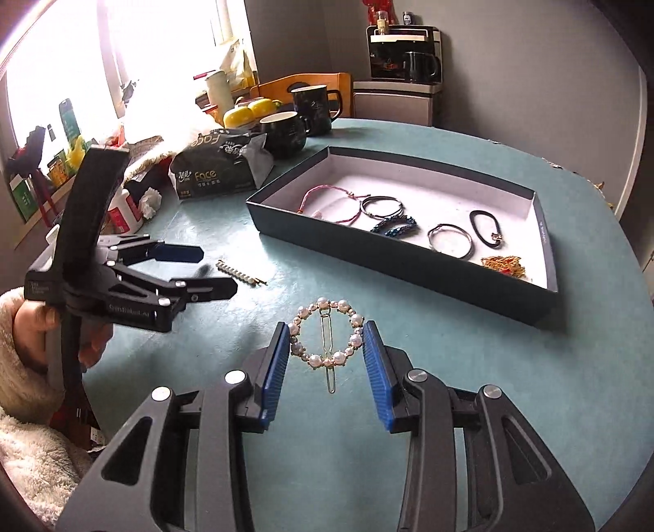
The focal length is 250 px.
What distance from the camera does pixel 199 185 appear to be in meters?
0.35

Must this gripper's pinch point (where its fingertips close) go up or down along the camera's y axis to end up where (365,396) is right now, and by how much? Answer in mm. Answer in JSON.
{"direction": "down", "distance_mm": 43}

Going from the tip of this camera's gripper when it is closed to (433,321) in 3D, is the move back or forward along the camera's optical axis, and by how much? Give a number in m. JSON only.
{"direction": "forward", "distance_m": 0.040}

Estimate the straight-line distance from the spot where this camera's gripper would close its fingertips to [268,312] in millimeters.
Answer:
80

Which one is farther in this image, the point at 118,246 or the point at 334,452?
the point at 118,246

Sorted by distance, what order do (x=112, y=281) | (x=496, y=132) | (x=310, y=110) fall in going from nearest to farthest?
1. (x=112, y=281)
2. (x=310, y=110)
3. (x=496, y=132)

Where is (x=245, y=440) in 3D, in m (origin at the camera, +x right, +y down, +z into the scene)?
(-0.049, 0.108, 0.126)

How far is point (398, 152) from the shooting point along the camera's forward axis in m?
0.40

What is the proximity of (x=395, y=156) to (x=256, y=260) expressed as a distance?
21.5 cm

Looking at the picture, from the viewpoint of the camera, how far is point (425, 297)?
18.6cm

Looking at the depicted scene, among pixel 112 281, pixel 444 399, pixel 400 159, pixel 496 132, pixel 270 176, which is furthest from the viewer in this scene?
pixel 496 132

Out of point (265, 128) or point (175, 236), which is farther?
point (265, 128)

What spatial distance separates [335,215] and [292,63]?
1243mm

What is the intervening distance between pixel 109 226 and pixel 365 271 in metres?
0.42

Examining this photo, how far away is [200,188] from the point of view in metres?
0.35

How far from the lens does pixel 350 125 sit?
1.800 ft

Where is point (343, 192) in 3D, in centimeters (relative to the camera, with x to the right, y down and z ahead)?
(2.6, -9.6, 30.7)

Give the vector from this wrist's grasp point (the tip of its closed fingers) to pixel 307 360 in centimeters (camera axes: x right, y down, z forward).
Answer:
(-0.9, 0.9, -1.1)

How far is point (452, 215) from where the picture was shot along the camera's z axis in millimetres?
249

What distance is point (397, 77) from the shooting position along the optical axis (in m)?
1.03

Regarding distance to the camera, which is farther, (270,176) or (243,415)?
(270,176)

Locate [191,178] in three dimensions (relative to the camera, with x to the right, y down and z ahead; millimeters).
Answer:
(-209, -143, 341)

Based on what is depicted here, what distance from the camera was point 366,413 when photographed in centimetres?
13.2

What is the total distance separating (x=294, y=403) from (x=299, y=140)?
0.41m

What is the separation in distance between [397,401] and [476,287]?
13.0cm

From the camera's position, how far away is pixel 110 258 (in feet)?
0.46

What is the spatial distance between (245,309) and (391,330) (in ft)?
0.38
